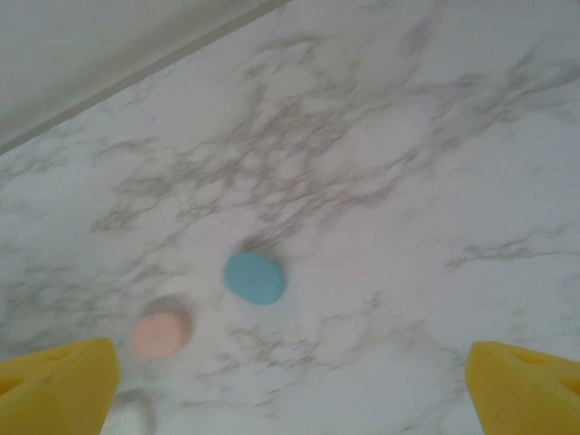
Operator: Between the white case @ (x=131, y=417) and point (x=468, y=221), what's closest to the camera?
Robot: Point (x=468, y=221), I think.
Operator: Camera distance of point (x=554, y=266)?
Robot: Estimated at 28 cm.
Operator: how far is the white case @ (x=131, y=417) from point (x=145, y=214) in real life
Robot: It's about 21 cm.
Operator: depth of point (x=158, y=223)
Robot: 40 cm from the camera.
Operator: Depth estimate for point (x=453, y=402), please.
Robot: Roughly 28 cm from the viewpoint.
Operator: In this image, which is closer: point (x=93, y=207) or point (x=244, y=412)?
Robot: point (x=244, y=412)
